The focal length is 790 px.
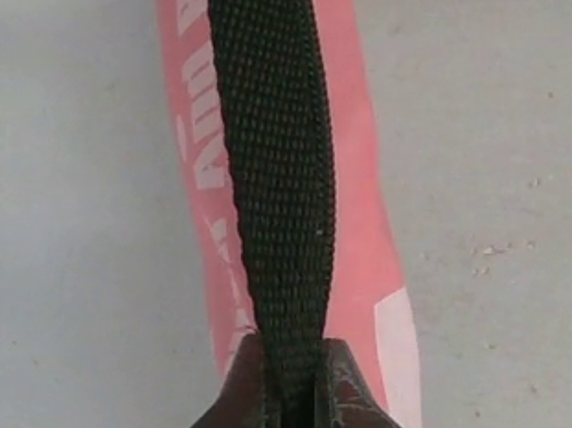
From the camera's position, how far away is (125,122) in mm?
308

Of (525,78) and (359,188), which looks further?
(359,188)

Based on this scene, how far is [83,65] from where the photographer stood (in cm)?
31.8

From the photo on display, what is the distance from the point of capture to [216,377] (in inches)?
11.57

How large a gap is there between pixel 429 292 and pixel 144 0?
15.1cm

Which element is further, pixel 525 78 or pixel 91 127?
pixel 91 127

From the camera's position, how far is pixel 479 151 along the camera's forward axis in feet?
0.760

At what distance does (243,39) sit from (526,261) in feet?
0.424

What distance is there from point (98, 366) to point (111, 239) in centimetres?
5.4

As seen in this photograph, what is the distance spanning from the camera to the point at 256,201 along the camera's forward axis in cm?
12.7

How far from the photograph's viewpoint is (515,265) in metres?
0.228

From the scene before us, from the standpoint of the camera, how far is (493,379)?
0.767 ft

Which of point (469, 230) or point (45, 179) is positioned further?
point (45, 179)

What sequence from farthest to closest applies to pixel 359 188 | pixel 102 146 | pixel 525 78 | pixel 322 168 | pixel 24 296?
pixel 24 296
pixel 102 146
pixel 359 188
pixel 525 78
pixel 322 168

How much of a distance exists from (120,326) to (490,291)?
0.511ft

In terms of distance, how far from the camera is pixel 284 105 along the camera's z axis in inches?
5.22

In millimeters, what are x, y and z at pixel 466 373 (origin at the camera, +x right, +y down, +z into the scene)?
(55, 49, 239)

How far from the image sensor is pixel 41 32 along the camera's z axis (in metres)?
0.329

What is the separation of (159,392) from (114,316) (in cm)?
3.6

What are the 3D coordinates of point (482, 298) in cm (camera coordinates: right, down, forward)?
(5.9, 2.5, 23.4)

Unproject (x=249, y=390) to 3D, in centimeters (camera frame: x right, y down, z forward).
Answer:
(-0.5, 2.5, 10.9)

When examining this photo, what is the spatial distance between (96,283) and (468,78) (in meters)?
0.174

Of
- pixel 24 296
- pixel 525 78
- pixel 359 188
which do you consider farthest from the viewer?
pixel 24 296
